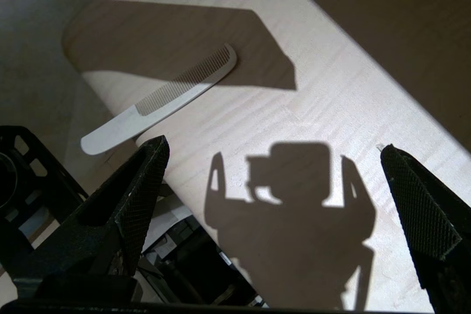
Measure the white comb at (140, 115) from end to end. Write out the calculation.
Actual size ≈ 15.8 cm
Edges: (86, 152), (235, 54)
Size in the image = sqrt((235 - 86)^2 + (152 - 54)^2) = 178 px
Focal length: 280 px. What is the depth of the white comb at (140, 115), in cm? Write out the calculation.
Distance from the camera = focal length * actual size / size in the image = 280 * 15.8 / 178 = 24.9 cm
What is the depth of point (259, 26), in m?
0.237
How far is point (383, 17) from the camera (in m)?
0.221
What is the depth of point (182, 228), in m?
0.723
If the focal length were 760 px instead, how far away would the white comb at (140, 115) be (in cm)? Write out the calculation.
Distance from the camera = focal length * actual size / size in the image = 760 * 15.8 / 178 = 67.5 cm
